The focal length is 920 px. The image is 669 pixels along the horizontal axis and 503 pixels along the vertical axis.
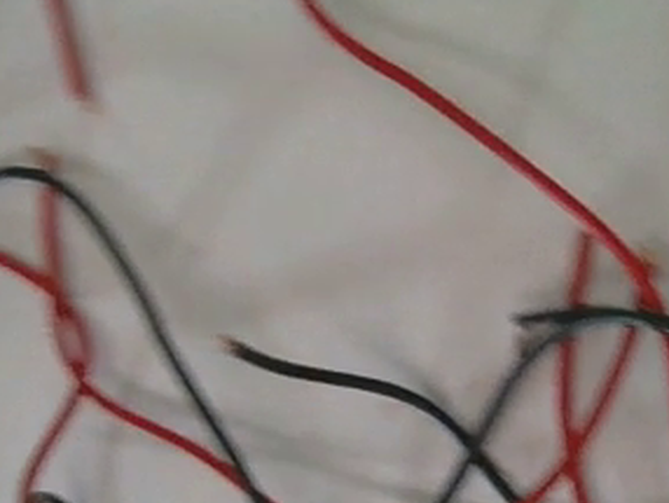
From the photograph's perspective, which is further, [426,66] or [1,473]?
[1,473]

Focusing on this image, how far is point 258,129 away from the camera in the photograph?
229mm

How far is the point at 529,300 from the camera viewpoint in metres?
0.205

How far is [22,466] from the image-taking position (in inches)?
10.30

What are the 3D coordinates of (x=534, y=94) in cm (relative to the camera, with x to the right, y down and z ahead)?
(4.4, -3.4, 20.4)

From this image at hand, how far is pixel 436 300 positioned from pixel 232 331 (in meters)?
0.054

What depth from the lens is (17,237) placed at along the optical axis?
258 mm

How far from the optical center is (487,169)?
0.208 m

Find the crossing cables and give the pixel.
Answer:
[576,457]

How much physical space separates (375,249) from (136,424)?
8.1 cm

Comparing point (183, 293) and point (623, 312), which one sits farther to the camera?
point (183, 293)

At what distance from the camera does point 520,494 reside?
208 millimetres

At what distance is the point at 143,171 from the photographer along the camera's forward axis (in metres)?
0.242

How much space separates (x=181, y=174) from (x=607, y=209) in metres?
0.106

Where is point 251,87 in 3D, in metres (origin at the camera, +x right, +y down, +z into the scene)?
(-0.019, -0.039, 0.230)

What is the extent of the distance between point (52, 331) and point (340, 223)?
8.8 cm

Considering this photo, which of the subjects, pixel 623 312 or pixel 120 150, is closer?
pixel 623 312

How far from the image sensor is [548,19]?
20.2 cm
